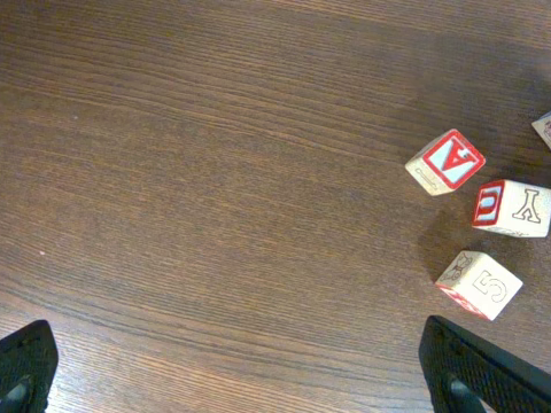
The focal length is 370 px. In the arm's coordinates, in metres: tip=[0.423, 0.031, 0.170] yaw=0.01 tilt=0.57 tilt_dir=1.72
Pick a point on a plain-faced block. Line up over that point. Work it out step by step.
Plain-faced block: at (513, 205)
Going straight down, the gripper lands at: (260, 280)
Offset right in the picture: about 0.160 m
Offset up in the picture: about 0.050 m
Picture right, in the arm's axes = (cos(yaw), sin(yaw)) = (cos(0.01), sin(0.01)) = (1.000, 0.010)
Picture up, in the arm's axes = (-sin(yaw), cos(yaw)) = (-0.010, 1.000)
Move = offset right * picture right + offset up * picture up = 0.160 * (1.000, 0.010) + 0.050 * (-0.010, 1.000) = (0.160, 0.052) m
Goal = tip + move = (0.423, 0.031) + (0.160, 0.052) = (0.583, 0.083) m
Length of the move = sqrt(0.160^2 + 0.052^2) = 0.168 m
Lined up already (within 0.02 m)? 0.168 >= 0.02, so no
